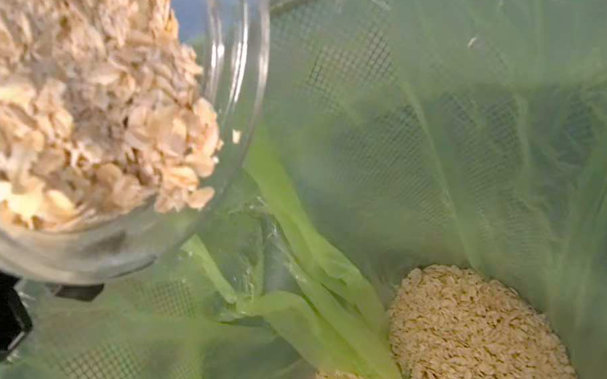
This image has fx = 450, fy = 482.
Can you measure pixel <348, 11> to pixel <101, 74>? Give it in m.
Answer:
My estimate is 0.129 metres.
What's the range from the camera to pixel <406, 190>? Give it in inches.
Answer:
Around 11.3 inches.
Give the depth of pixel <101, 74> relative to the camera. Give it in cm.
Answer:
Roughly 9.6 centimetres.
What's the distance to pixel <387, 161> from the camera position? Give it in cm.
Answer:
Looks like 26.5 centimetres.
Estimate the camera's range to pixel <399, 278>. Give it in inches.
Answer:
14.9 inches or so.
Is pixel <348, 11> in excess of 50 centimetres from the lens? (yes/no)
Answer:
No
